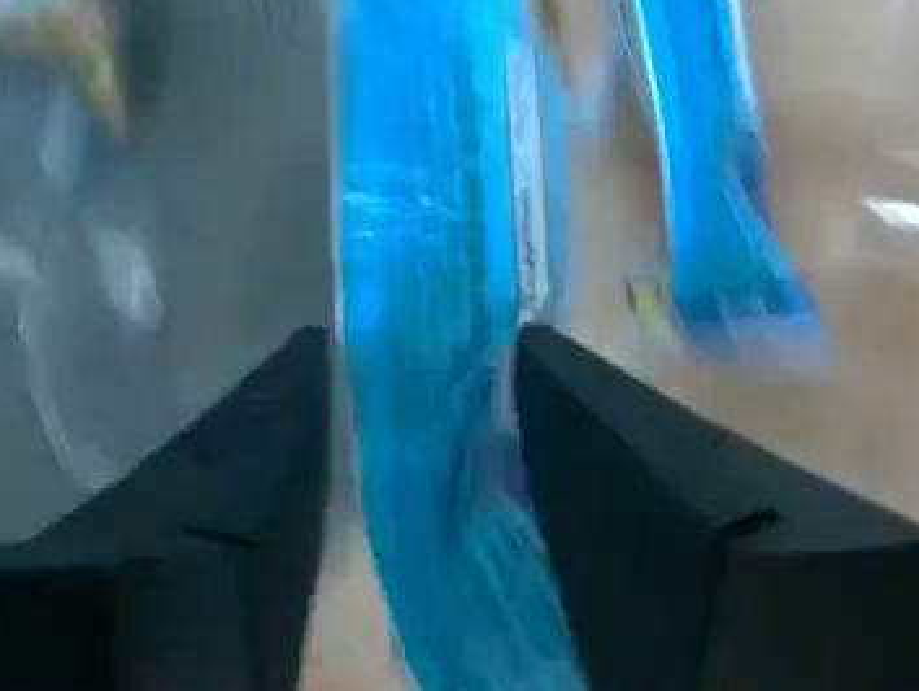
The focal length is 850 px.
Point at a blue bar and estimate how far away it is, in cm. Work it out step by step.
Position in the image: (702, 125)
Edge pixels: (642, 102), (753, 79)
Apparent size = sqrt((753 - 642)^2 + (102 - 79)^2) = 113 px
Real size ≈ 2.5 cm
Depth = focal length * real size / apparent size = 850 * 2.5 / 113 = 18.8 cm
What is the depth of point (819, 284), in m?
0.200
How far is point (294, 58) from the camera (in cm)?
28.6
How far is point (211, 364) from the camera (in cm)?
29.1
